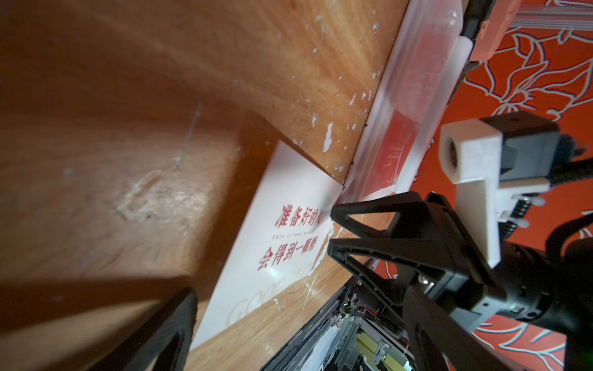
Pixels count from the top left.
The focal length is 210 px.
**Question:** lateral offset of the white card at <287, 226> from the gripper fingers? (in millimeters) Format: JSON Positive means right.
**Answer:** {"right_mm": -8}

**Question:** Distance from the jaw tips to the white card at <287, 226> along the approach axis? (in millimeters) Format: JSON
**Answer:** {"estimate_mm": 52}

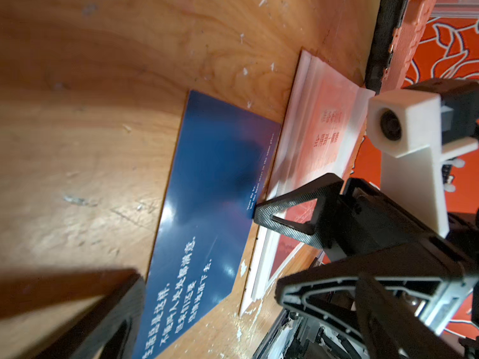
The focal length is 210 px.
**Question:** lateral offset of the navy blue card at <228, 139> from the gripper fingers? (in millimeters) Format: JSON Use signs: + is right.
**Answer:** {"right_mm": -10}

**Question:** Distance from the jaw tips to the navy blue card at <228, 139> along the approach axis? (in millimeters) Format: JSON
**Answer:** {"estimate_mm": 46}

